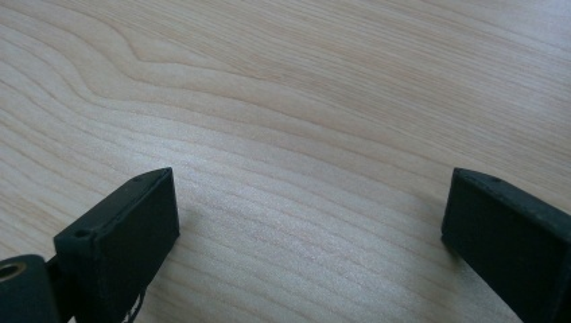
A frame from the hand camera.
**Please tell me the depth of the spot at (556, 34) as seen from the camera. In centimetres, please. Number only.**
14.1

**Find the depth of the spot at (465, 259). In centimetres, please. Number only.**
7.9

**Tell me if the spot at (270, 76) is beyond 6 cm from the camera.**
yes

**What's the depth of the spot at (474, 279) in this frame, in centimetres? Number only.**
9.2

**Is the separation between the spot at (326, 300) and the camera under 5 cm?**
no

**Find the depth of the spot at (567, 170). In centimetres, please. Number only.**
10.9

